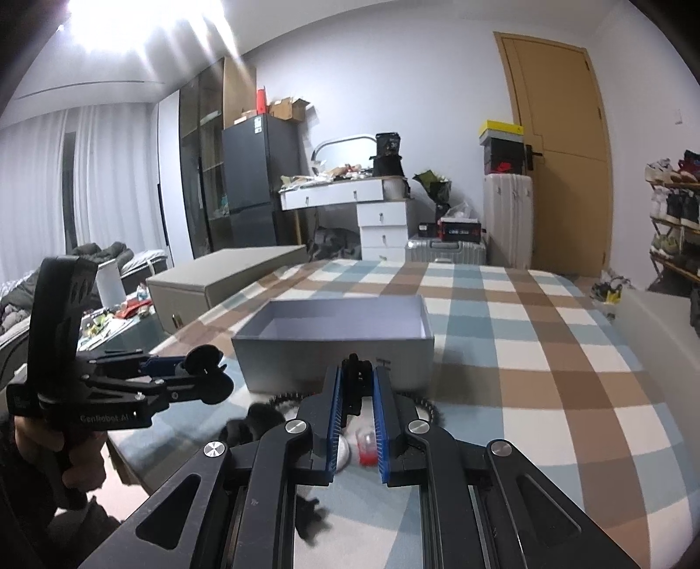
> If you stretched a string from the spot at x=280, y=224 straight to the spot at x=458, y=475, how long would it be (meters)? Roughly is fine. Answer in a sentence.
The spot at x=280, y=224 and the spot at x=458, y=475 sit about 2.2 m from each other.
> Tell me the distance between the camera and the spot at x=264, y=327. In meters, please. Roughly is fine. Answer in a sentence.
From the look of it, the spot at x=264, y=327 is 0.3 m from the camera.
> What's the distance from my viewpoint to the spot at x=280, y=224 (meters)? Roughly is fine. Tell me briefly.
The spot at x=280, y=224 is at a depth of 2.1 m.
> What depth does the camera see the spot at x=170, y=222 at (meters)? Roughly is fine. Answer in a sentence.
From the viewpoint of this photo, the spot at x=170, y=222 is 2.5 m away.
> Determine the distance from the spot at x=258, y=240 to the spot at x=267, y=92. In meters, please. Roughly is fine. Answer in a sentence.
A string stretched from the spot at x=258, y=240 to the spot at x=267, y=92 would measure 1.7 m.
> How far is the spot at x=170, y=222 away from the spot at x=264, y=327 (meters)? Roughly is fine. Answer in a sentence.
The spot at x=170, y=222 and the spot at x=264, y=327 sit about 3.2 m from each other.
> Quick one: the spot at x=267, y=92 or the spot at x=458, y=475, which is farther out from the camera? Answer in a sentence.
Comparing the spot at x=267, y=92 and the spot at x=458, y=475, the more distant object is the spot at x=267, y=92.
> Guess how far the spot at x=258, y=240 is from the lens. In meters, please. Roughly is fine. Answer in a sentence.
Along the camera's viewing axis, the spot at x=258, y=240 is 2.1 m out.
